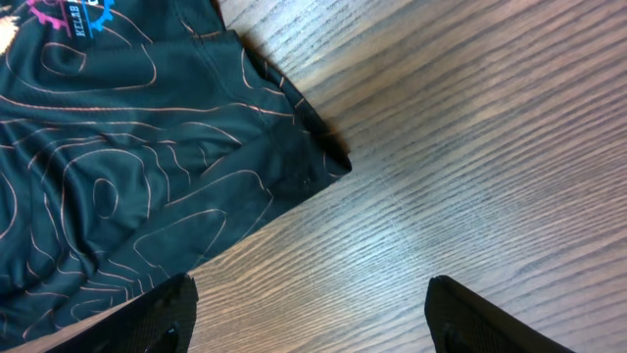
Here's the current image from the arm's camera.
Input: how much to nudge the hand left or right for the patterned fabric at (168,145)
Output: 8.1 centimeters to the left, more or less.
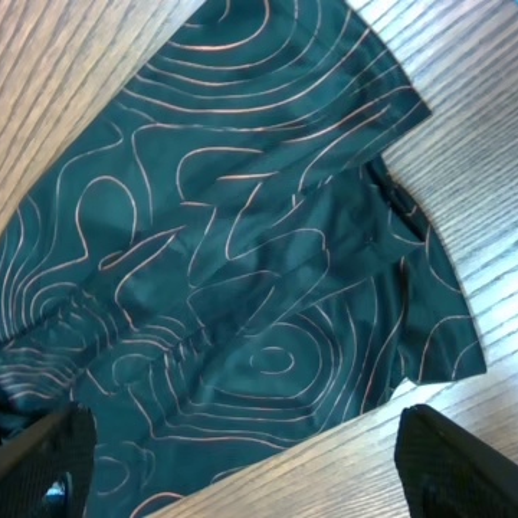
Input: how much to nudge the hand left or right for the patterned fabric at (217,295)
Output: 1.8 centimeters to the left, more or less.
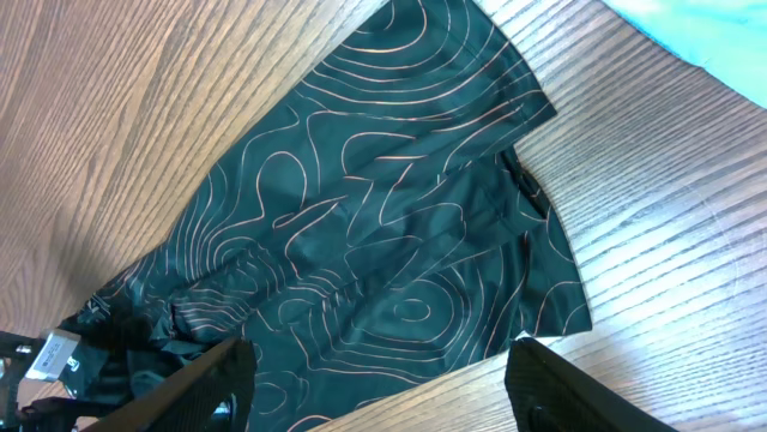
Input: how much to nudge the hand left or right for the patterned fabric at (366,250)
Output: 1.2 centimeters to the left, more or less.
